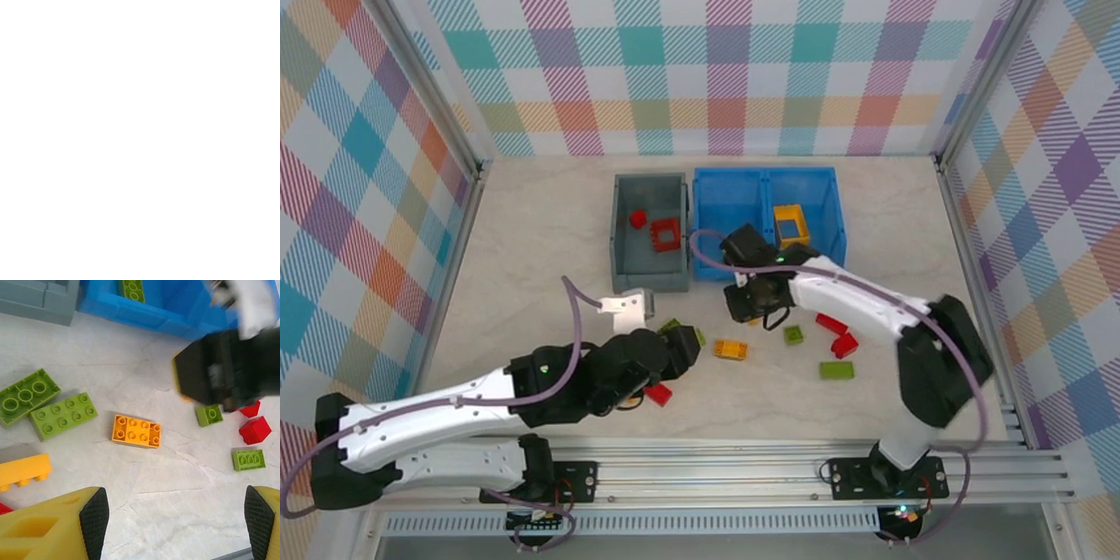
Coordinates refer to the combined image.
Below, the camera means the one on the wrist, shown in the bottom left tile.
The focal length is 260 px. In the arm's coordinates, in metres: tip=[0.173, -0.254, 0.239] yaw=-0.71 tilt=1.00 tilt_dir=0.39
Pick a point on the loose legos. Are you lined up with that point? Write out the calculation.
Loose legos: at (34, 405)
Spot straight below the gripper: (49, 506)
Gap right in the picture ~ -0.035 m
Gap up in the picture ~ 0.097 m
Picture right, in the arm's axes = (cos(yaw), sin(yaw)) = (cos(-0.71), sin(-0.71)) = (0.758, -0.652)
Picture up, in the arm's axes = (-sin(yaw), cos(yaw)) = (0.652, 0.758)
Move = gap right * picture right + gap up * picture up = -0.035 * (0.758, -0.652) + 0.097 * (0.652, 0.758) = (0.037, 0.096) m
Goal = tip + move = (0.173, -0.254) + (0.037, 0.096) = (0.210, -0.158) m
Length of the move = sqrt(0.037**2 + 0.096**2) = 0.103 m
Lined up (within 0.02 m)? 0.103 >= 0.02, so no
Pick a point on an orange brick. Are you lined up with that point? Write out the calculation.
Orange brick: at (136, 430)
Spot straight below the gripper: (49, 506)
Gap right in the picture ~ 0.082 m
Gap up in the picture ~ 0.089 m
Picture right, in the arm's axes = (cos(yaw), sin(yaw)) = (cos(-0.71), sin(-0.71)) = (0.758, -0.652)
Picture up, in the arm's axes = (-sin(yaw), cos(yaw)) = (0.652, 0.758)
Move = gap right * picture right + gap up * picture up = 0.082 * (0.758, -0.652) + 0.089 * (0.652, 0.758) = (0.120, 0.014) m
Goal = tip + move = (0.173, -0.254) + (0.120, 0.014) = (0.293, -0.240) m
Length of the move = sqrt(0.120**2 + 0.014**2) = 0.121 m
Lined up (within 0.02 m)? 0.121 >= 0.02, so no
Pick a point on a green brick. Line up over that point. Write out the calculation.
Green brick: at (130, 283)
Spot straight below the gripper: (49, 506)
Gap right in the picture ~ 0.053 m
Gap up in the picture ~ 0.305 m
Picture right, in the arm's axes = (cos(yaw), sin(yaw)) = (cos(-0.71), sin(-0.71)) = (0.758, -0.652)
Picture up, in the arm's axes = (-sin(yaw), cos(yaw)) = (0.652, 0.758)
Move = gap right * picture right + gap up * picture up = 0.053 * (0.758, -0.652) + 0.305 * (0.652, 0.758) = (0.239, 0.197) m
Goal = tip + move = (0.173, -0.254) + (0.239, 0.197) = (0.412, -0.057) m
Length of the move = sqrt(0.239**2 + 0.197**2) = 0.310 m
Already lined up (within 0.02 m)? 0.310 >= 0.02, so no
